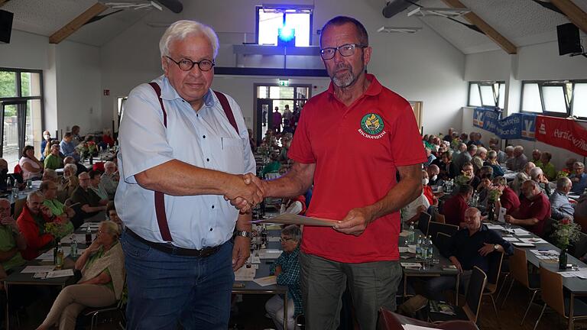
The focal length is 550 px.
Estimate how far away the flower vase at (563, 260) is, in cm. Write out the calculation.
Edges: (563, 248), (562, 270)
Real span ≈ 24.8 cm
Span in the image = √((563 - 562)² + (270 - 248)²) = 22 px
Distance = focal length × real span / span in the image = 550 × 24.8 / 22 = 620.0 cm
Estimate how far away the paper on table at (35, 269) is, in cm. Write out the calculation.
Edges: (22, 269), (54, 268)
Real span ≈ 32.1 cm
Span in the image = √((54 - 22)² + (269 - 268)²) = 32 px
Distance = focal length × real span / span in the image = 550 × 32.1 / 32 = 551.7 cm
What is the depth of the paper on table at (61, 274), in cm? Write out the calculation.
Edges: (46, 274), (73, 272)
Real span ≈ 26.9 cm
Span in the image = √((73 - 46)² + (274 - 272)²) = 27 px
Distance = focal length × real span / span in the image = 550 × 26.9 / 27 = 548.0 cm
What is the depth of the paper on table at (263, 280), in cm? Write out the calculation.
Edges: (253, 281), (276, 276)
Real span ≈ 23.2 cm
Span in the image = √((276 - 253)² + (281 - 276)²) = 24 px
Distance = focal length × real span / span in the image = 550 × 23.2 / 24 = 531.7 cm
